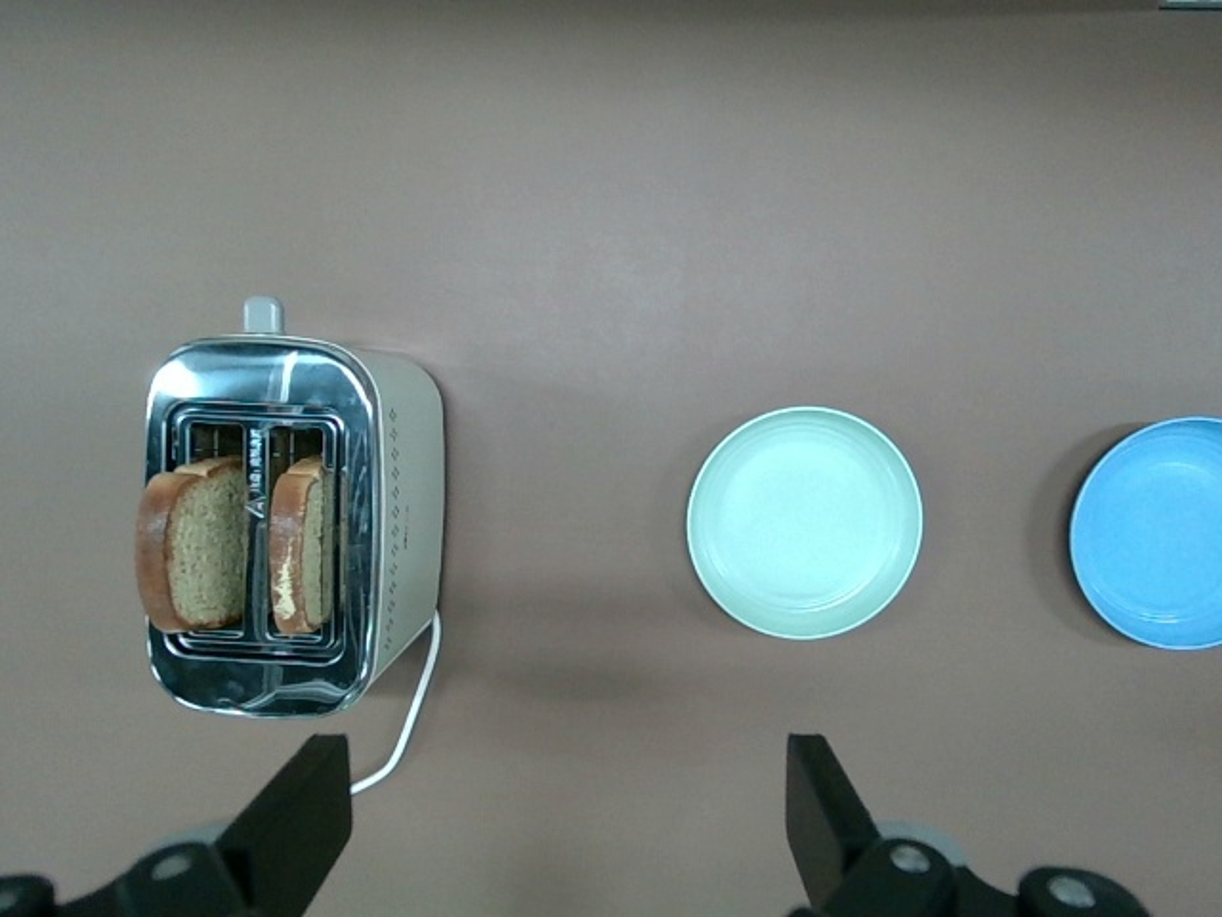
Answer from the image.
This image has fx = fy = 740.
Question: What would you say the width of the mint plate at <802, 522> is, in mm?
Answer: 202

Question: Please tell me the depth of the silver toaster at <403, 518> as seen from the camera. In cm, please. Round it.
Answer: 52

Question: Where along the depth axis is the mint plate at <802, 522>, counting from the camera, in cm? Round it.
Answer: 64

